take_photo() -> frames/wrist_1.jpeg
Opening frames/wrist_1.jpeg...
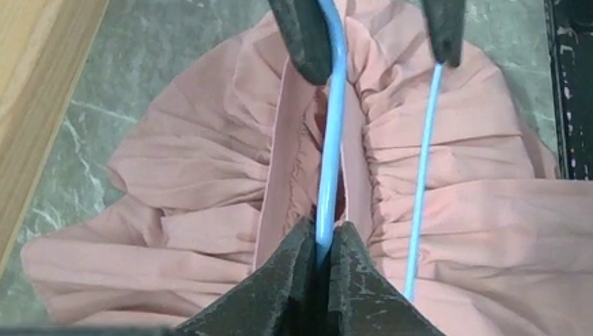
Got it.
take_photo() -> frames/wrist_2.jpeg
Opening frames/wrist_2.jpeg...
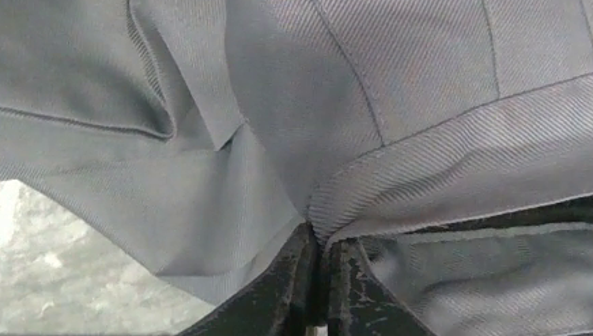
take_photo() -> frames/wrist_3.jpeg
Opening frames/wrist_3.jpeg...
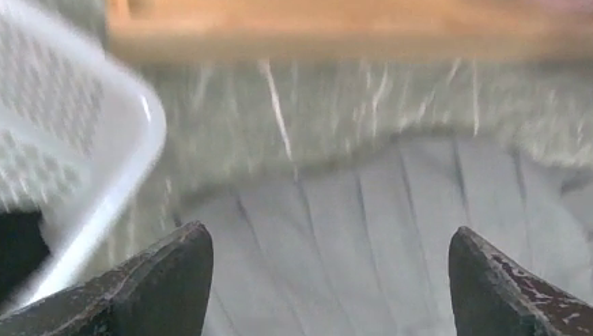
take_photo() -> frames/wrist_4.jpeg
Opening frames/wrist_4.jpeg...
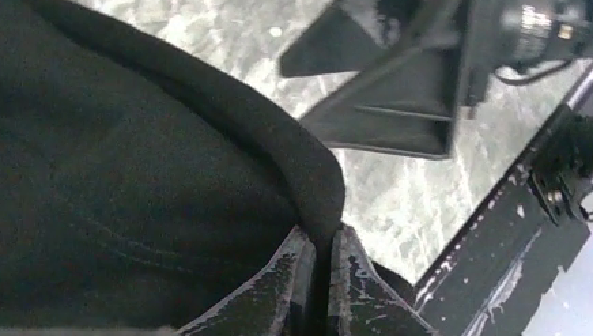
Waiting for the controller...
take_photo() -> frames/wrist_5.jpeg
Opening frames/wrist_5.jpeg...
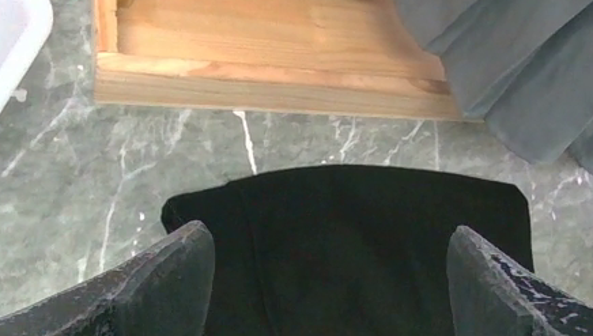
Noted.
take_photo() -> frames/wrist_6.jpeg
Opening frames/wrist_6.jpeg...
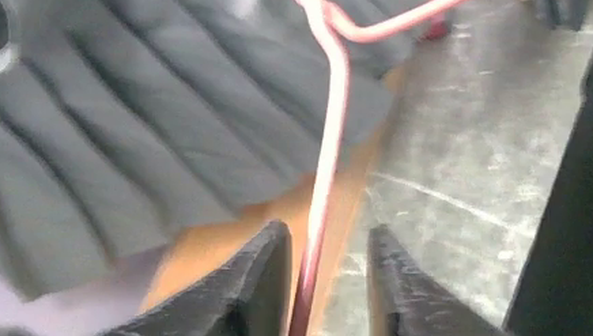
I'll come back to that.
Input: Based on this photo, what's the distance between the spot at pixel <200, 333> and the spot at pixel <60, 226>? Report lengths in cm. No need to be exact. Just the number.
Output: 59
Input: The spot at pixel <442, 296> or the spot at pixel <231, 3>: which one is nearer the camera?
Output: spot at pixel <442, 296>
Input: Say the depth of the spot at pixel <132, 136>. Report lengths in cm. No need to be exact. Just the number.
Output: 55
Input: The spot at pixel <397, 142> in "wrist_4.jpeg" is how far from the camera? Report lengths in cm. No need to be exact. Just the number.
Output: 29
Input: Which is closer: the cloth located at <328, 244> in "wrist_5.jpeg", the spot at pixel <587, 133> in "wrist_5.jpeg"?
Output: spot at pixel <587, 133> in "wrist_5.jpeg"
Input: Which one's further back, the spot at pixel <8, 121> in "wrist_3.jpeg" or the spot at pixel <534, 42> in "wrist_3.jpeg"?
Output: spot at pixel <534, 42> in "wrist_3.jpeg"
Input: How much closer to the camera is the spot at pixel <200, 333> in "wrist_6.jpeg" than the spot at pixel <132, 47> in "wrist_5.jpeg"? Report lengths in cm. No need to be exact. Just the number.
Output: 45
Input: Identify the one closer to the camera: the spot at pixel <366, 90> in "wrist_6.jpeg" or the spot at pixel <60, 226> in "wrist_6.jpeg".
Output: spot at pixel <366, 90> in "wrist_6.jpeg"
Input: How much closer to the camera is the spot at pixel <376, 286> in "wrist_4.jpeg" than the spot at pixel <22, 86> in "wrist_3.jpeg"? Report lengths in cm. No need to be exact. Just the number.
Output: 30
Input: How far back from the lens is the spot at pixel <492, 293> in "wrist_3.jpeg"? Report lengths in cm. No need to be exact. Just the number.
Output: 10
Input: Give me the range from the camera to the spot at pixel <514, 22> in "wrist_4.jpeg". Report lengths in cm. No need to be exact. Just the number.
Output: 27
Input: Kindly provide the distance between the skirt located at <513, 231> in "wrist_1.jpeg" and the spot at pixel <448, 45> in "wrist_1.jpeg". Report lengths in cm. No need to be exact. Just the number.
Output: 23
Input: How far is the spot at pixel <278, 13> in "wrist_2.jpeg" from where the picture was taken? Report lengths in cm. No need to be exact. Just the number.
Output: 15
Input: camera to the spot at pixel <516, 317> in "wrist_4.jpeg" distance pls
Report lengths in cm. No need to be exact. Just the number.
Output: 52
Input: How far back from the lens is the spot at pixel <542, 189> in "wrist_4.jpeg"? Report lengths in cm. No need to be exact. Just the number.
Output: 56
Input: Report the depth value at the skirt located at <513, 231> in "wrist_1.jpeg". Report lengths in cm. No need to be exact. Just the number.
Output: 32
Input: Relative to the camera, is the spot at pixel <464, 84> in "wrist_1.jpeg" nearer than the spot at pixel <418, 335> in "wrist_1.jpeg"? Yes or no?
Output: No.
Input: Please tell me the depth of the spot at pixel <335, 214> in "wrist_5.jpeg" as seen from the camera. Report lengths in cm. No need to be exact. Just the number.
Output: 53
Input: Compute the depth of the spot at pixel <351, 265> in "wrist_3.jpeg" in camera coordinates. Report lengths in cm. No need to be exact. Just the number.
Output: 42
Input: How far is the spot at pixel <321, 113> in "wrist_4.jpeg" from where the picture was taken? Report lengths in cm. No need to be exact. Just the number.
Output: 29
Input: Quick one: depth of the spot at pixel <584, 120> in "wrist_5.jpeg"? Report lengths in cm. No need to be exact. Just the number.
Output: 41
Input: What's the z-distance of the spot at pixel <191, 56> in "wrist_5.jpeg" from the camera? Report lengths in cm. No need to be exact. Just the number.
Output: 55
